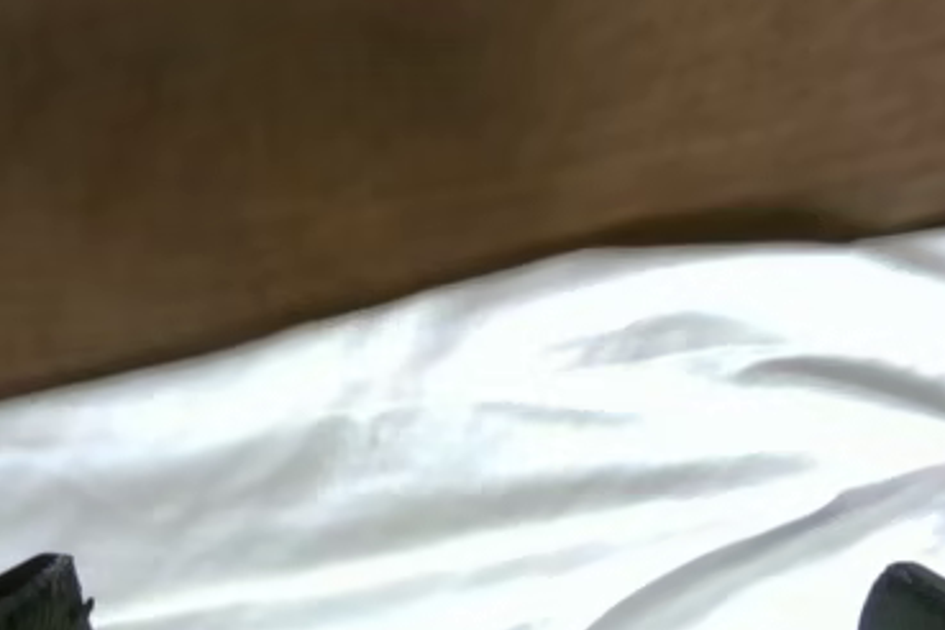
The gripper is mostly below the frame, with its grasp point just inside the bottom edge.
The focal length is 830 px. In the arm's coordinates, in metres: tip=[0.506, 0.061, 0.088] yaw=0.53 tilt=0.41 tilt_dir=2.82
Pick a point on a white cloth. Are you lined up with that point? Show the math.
White cloth: pixel (472, 526)
Going straight down, the gripper lands at: (590, 407)
Offset right in the image ≈ -0.027 m
Offset up in the image ≈ -0.030 m
Image right, in the arm's axes = (cos(yaw), sin(yaw)) = (cos(0.53), sin(0.53)) = (0.863, 0.506)
Image up, in the arm's axes = (-sin(yaw), cos(yaw)) = (-0.506, 0.863)
Move = offset right · image right + offset up · image up = -0.027 · (0.863, 0.506) + (-0.030) · (-0.506, 0.863) = (-0.008, -0.040) m
Goal = tip + move = (0.506, 0.061) + (-0.008, -0.040) = (0.498, 0.021) m
Distance to move = √((-0.008)² + (-0.040)²) = 0.041 m
Lined up (within 0.02 m)? 0.041 ≥ 0.02, so no
